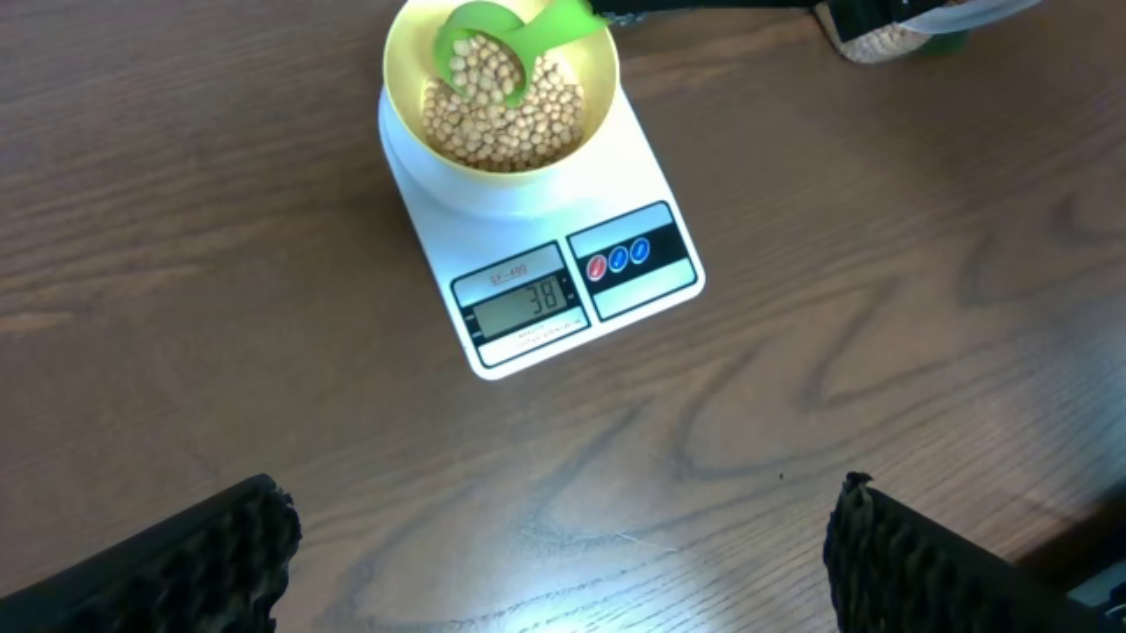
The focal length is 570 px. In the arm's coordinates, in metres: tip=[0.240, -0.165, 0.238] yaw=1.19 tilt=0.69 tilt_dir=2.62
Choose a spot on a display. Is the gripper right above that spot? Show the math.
Display: at (525, 305)
Going straight down, the gripper lands at: (516, 466)
Error right in the image ≈ 0.001 m
Error up in the image ≈ 0.092 m
Image right, in the arm's axes = (cos(yaw), sin(yaw)) = (cos(1.19), sin(1.19)) = (0.372, 0.928)
Image up, in the arm's axes = (-sin(yaw), cos(yaw)) = (-0.928, 0.372)
Move = error right · image right + error up · image up = 0.001 · (0.372, 0.928) + 0.092 · (-0.928, 0.372) = (-0.085, 0.035) m
Goal = tip + move = (0.240, -0.165) + (-0.085, 0.035) = (0.155, -0.130) m
Distance to move = √((-0.085)² + 0.035²) = 0.092 m
Lined up (within 0.02 m)? 0.092 ≥ 0.02, so no
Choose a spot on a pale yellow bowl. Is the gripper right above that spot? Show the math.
Pale yellow bowl: at (588, 53)
Going straight down, the gripper lands at: (516, 466)
Error right in the image ≈ 0.030 m
Error up in the image ≈ 0.223 m
Image right, in the arm's axes = (cos(yaw), sin(yaw)) = (cos(1.19), sin(1.19)) = (0.372, 0.928)
Image up, in the arm's axes = (-sin(yaw), cos(yaw)) = (-0.928, 0.372)
Move = error right · image right + error up · image up = 0.030 · (0.372, 0.928) + 0.223 · (-0.928, 0.372) = (-0.196, 0.111) m
Goal = tip + move = (0.240, -0.165) + (-0.196, 0.111) = (0.044, -0.054) m
Distance to move = √((-0.196)² + 0.111²) = 0.225 m
Lined up (within 0.02 m)? 0.225 ≥ 0.02, so no
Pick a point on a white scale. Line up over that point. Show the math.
White scale: at (560, 254)
Going straight down, the gripper lands at: (516, 466)
Error right in the image ≈ 0.021 m
Error up in the image ≈ 0.123 m
Image right, in the arm's axes = (cos(yaw), sin(yaw)) = (cos(1.19), sin(1.19)) = (0.372, 0.928)
Image up, in the arm's axes = (-sin(yaw), cos(yaw)) = (-0.928, 0.372)
Move = error right · image right + error up · image up = 0.021 · (0.372, 0.928) + 0.123 · (-0.928, 0.372) = (-0.106, 0.065) m
Goal = tip + move = (0.240, -0.165) + (-0.106, 0.065) = (0.134, -0.100) m
Distance to move = √((-0.106)² + 0.065²) = 0.124 m
Already lined up (within 0.02 m)? 0.124 ≥ 0.02, so no
